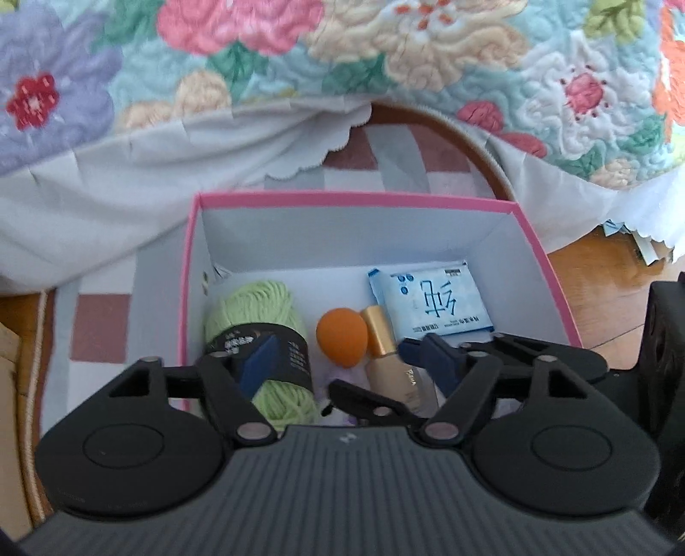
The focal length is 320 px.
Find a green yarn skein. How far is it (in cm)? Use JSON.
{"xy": [260, 308], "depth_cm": 20.9}
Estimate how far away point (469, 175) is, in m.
0.32
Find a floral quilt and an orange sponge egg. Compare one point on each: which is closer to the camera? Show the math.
Floral quilt: pixel (342, 56), depth ≈ 20.9 cm
Orange sponge egg: pixel (340, 338), depth ≈ 24.8 cm
Comparison: 20.9 < 24.8
Answer: floral quilt
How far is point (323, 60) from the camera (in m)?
0.21
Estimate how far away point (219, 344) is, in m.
0.19
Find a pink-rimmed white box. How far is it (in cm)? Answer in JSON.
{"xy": [351, 199], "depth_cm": 23.3}
